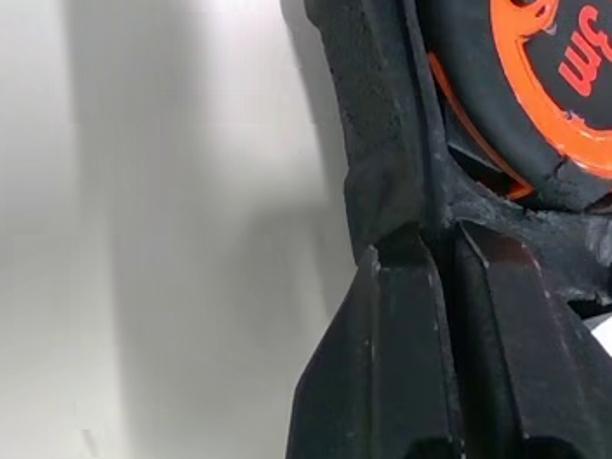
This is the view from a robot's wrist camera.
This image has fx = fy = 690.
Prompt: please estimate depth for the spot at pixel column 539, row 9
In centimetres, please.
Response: 10.7 cm

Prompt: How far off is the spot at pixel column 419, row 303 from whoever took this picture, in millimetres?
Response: 71 mm

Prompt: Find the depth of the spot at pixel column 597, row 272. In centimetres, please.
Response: 11.2 cm

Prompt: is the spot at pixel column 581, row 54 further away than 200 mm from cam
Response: nope

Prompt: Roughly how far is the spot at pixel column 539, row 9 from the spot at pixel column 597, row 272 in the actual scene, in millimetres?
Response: 45 mm

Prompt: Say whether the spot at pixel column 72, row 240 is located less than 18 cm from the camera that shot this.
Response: yep

